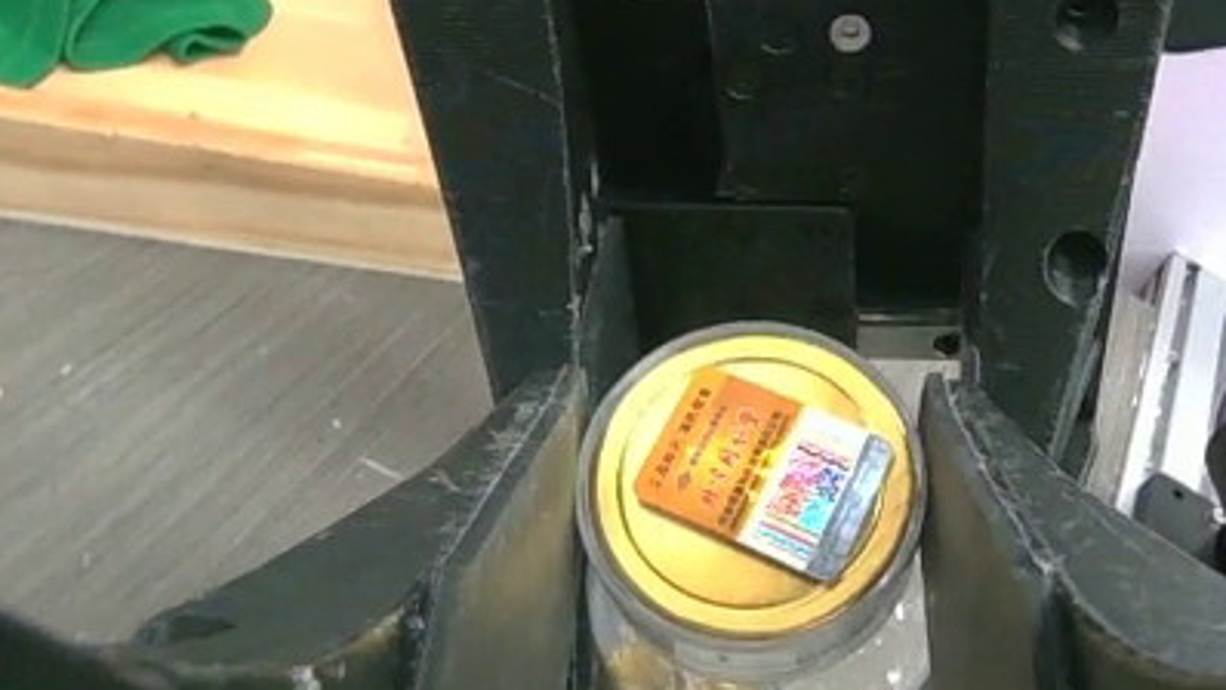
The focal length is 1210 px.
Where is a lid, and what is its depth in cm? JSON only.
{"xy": [710, 583], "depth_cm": 12.7}
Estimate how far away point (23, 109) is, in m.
0.42
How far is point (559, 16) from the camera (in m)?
0.16
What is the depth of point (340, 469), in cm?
42.7
